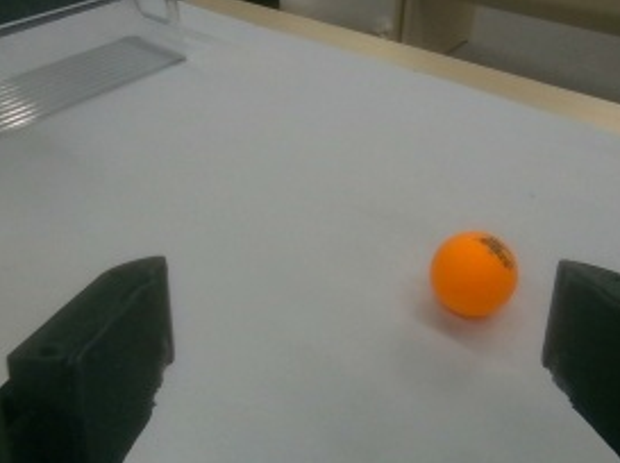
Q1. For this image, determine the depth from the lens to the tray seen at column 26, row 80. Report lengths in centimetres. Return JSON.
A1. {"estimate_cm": 37.6}

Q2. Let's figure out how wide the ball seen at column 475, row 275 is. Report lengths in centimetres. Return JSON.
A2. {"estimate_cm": 3.8}

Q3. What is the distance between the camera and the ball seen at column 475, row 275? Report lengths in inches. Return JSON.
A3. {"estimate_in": 8.7}

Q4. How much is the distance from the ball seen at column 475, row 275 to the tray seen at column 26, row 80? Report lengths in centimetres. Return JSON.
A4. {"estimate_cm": 36.0}

